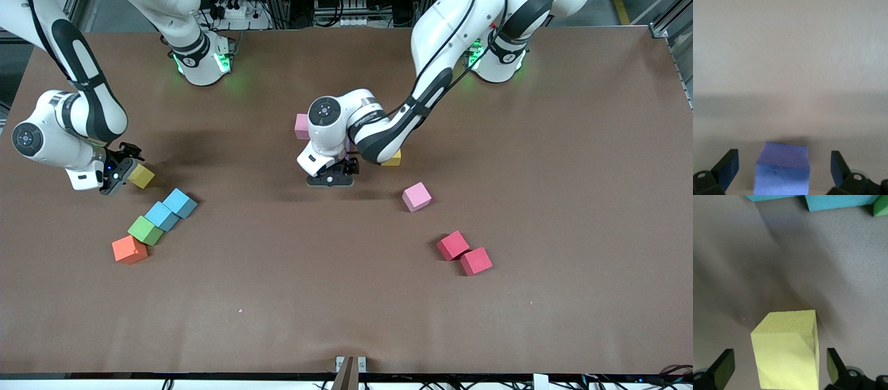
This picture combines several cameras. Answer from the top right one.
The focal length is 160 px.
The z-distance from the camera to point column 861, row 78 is 20.2 cm.
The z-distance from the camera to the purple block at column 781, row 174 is 15.9 cm.
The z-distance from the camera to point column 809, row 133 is 21.3 cm.
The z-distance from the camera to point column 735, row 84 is 20.8 cm.
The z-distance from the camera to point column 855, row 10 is 19.2 cm.
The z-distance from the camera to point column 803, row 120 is 21.1 cm.
